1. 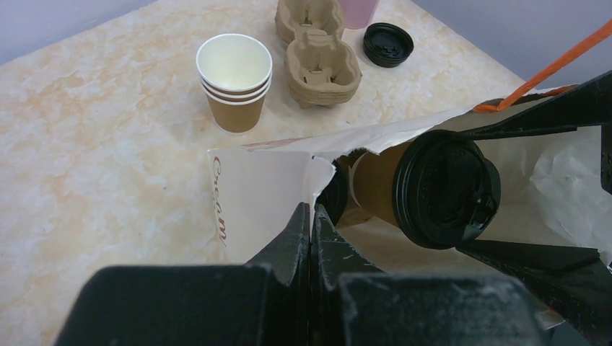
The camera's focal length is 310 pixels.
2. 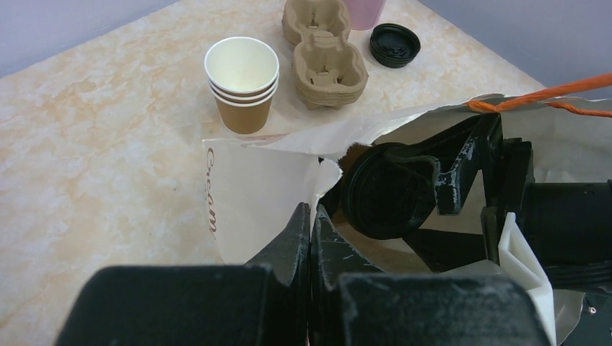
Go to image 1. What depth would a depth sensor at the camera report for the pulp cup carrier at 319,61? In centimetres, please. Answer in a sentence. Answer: The distance between the camera and the pulp cup carrier at 319,61 comes out to 48.9 centimeters.
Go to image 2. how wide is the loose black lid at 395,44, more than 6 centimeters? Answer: Yep
